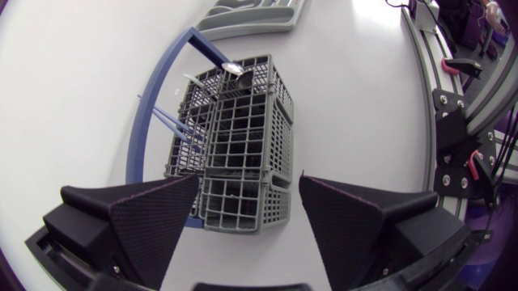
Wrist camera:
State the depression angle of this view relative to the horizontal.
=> 60 degrees
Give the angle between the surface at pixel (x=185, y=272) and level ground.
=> 0 degrees
